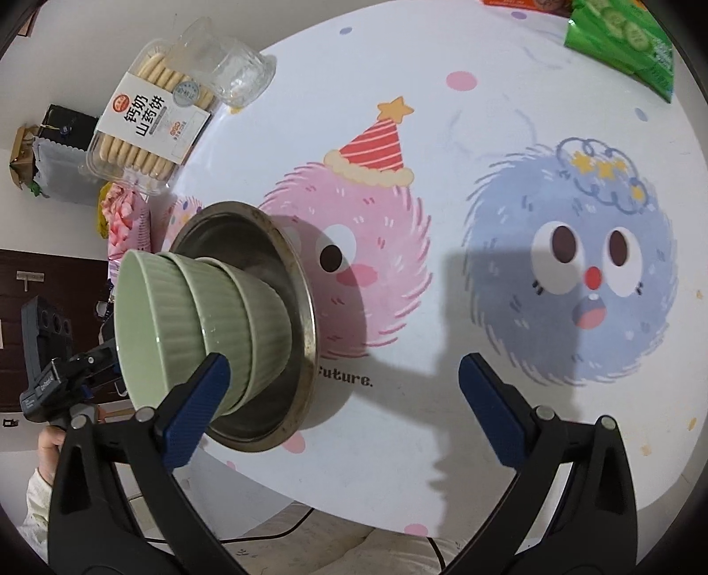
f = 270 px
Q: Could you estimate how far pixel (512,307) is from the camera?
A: approximately 5.3 inches
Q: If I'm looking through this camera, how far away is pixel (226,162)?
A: approximately 10.1 inches
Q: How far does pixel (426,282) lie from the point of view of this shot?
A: approximately 6.3 inches
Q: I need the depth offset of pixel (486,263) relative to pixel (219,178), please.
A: approximately -4.5 inches
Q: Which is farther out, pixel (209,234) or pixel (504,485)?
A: pixel (209,234)
